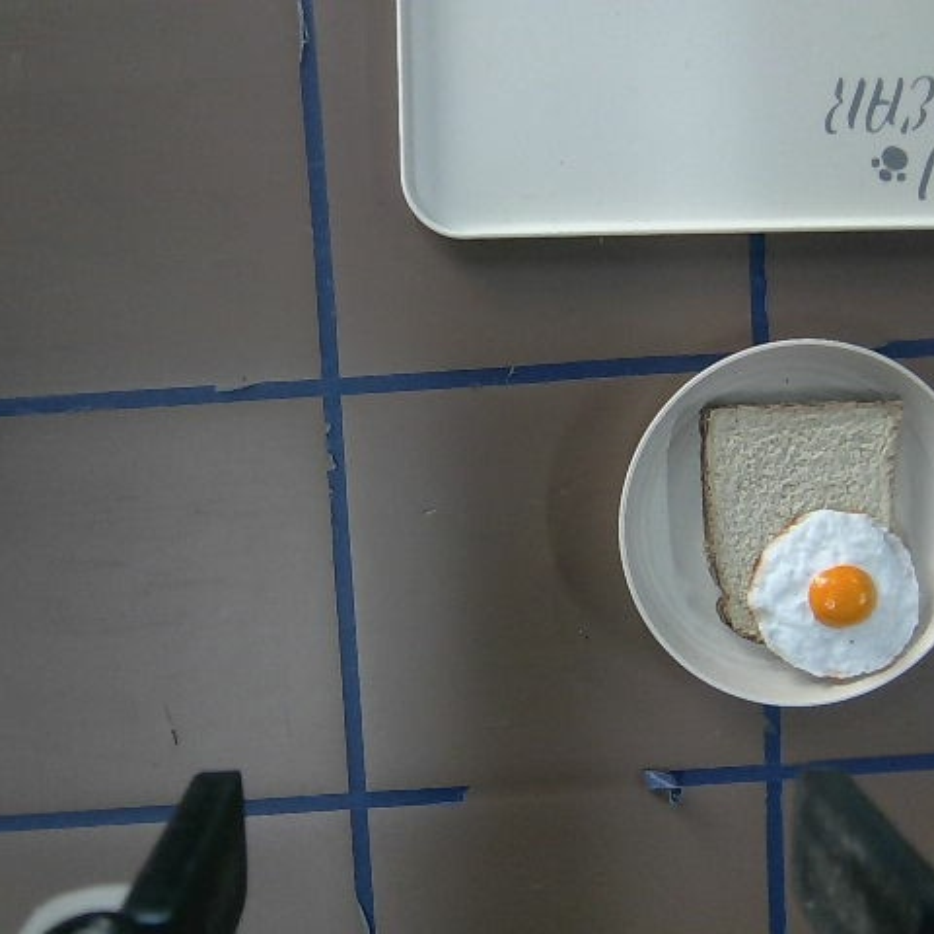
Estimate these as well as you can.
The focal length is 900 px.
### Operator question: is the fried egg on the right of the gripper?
Yes.

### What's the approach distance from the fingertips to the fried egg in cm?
The remaining forward travel before the fingers are even with the fried egg is 32.0 centimeters.

